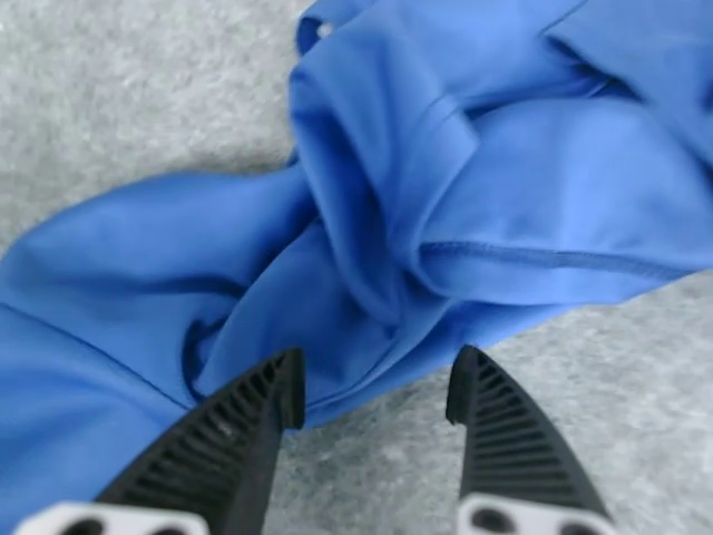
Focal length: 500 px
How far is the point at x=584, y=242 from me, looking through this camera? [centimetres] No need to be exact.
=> The camera is 17 centimetres from the point at x=584, y=242.
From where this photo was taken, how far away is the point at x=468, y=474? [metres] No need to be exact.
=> It's about 0.09 metres away.
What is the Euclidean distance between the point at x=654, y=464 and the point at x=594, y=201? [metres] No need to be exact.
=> Estimated: 0.10 metres.
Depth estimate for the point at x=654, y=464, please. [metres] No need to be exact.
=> The camera is 0.18 metres from the point at x=654, y=464.
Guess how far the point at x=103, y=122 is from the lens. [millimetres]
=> Maybe 227 millimetres.
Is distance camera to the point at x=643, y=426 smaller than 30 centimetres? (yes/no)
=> Yes
